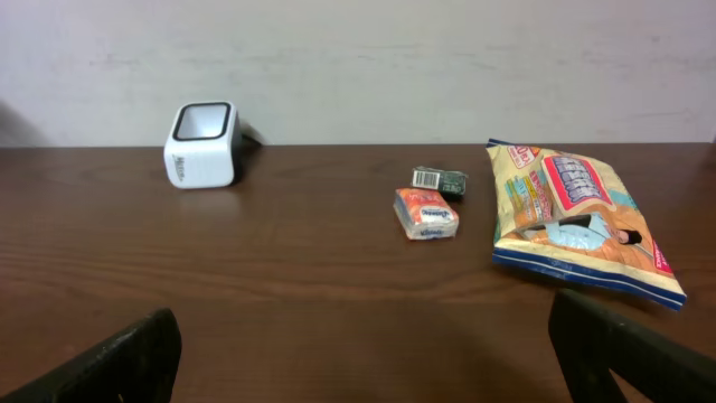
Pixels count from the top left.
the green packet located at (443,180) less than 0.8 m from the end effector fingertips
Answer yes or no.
Yes.
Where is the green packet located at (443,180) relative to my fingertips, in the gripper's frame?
Right 0.106 m, down 0.092 m and forward 0.342 m.
